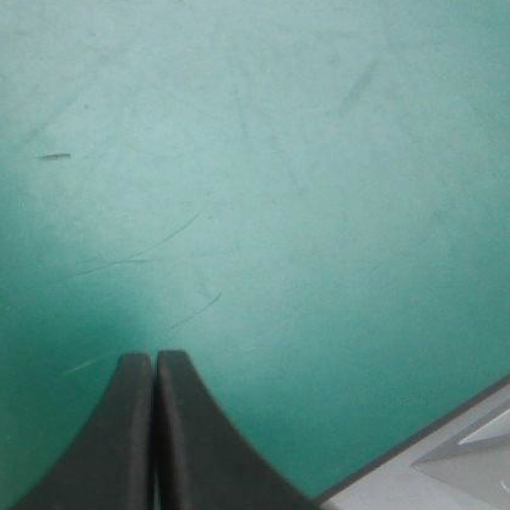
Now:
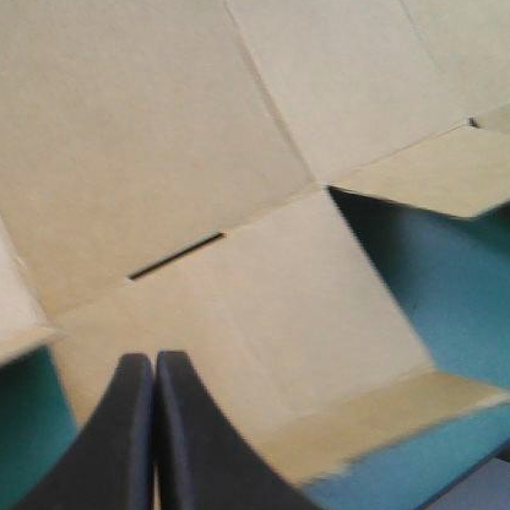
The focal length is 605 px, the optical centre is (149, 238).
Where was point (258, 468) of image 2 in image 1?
on the gripper
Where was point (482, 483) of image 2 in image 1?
out of view
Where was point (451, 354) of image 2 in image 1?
out of view
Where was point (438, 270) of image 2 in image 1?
out of view
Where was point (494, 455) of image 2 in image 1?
out of view
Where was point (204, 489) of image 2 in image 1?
on the gripper
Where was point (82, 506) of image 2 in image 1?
on the gripper
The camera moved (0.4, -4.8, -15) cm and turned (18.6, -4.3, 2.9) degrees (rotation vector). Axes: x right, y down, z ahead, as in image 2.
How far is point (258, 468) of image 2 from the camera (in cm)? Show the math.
Same point in image 1: it moves with the camera, so can't triangulate
Estimated depth ≈ 7.8 cm
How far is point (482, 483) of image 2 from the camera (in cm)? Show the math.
Same point in image 1: out of view, so can't triangulate
Estimated depth ≈ 31.4 cm
